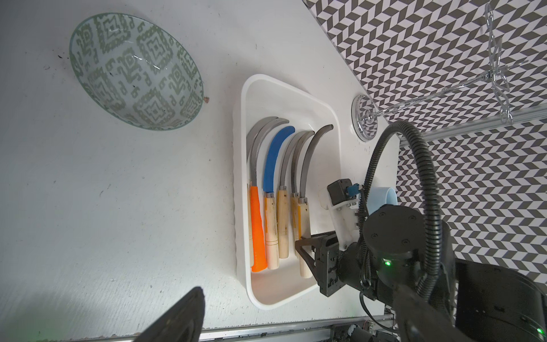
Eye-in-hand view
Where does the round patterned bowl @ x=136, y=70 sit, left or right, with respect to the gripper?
Left, that's it.
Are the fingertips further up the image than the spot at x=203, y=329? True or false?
True.
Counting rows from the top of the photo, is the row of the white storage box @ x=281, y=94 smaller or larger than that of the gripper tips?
The row number is smaller for the white storage box @ x=281, y=94.
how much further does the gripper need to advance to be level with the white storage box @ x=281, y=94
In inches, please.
I'd say 12.9 inches.
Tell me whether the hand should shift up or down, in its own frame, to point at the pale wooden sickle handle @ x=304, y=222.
Shift down.
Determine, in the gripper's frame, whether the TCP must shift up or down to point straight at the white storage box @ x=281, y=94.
Move up.
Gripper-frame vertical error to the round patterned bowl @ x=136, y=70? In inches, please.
It's 3.8 inches up in the gripper's frame.
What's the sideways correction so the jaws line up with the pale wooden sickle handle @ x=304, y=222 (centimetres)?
It comes to 3.6 centimetres to the right.
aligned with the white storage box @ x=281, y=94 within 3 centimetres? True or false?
false
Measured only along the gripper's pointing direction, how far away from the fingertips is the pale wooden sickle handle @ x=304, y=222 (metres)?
Looks like 0.249 metres.
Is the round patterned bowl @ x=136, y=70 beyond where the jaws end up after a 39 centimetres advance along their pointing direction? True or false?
false
